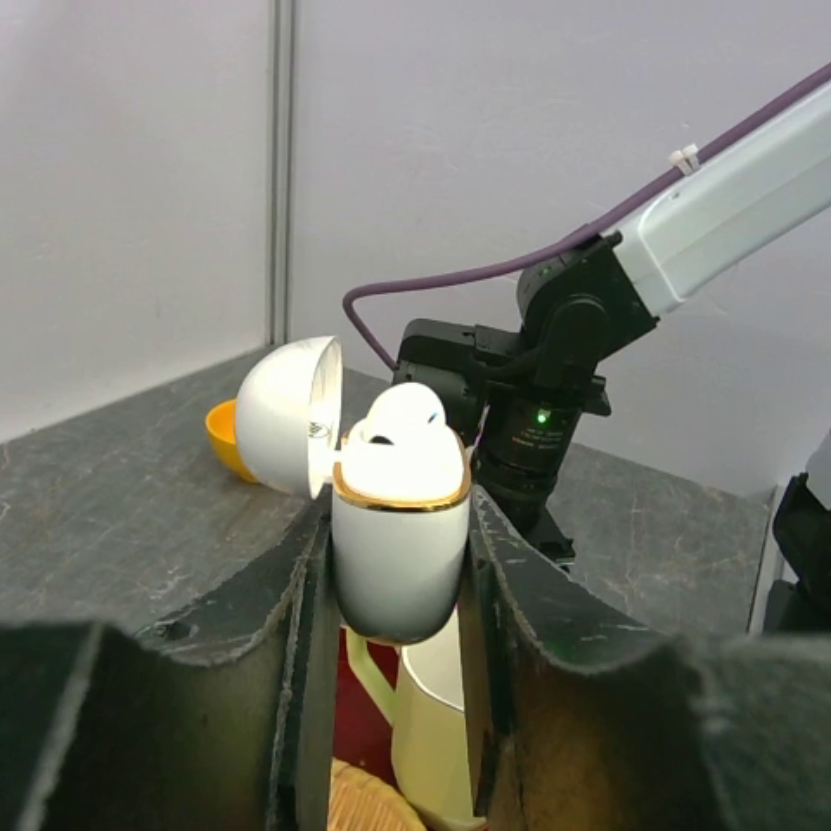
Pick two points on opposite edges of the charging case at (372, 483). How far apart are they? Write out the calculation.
Actual size: about 5.9 cm
Edge pixels: (284, 346), (452, 608)
Size in the image = sqrt((452 - 284)^2 + (608 - 346)^2) = 311 px
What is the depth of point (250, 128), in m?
0.91
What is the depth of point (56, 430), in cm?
73.3
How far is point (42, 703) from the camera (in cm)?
3.2
